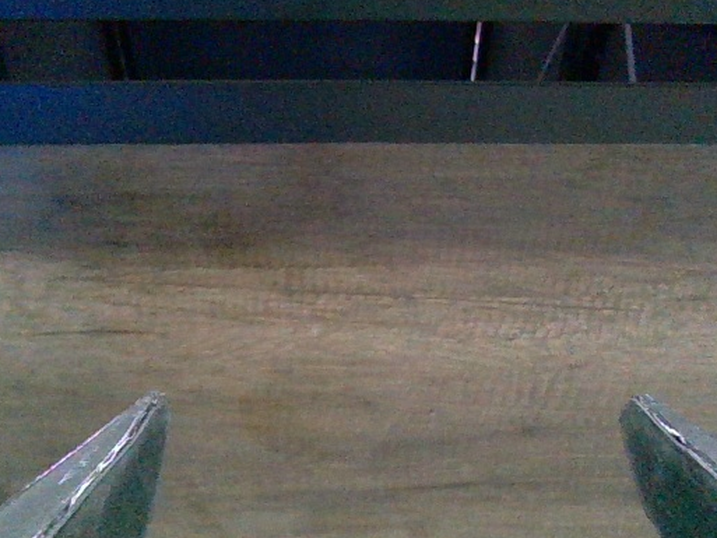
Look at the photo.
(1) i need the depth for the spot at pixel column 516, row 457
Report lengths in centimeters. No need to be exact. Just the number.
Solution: 36
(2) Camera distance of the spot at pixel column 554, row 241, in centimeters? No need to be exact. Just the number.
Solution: 29
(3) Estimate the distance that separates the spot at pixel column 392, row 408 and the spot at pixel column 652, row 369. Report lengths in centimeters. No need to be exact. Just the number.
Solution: 16
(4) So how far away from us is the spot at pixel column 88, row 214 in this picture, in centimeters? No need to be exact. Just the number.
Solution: 28
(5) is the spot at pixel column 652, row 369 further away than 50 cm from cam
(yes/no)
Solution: no
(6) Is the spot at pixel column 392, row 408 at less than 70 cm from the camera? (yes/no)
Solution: yes
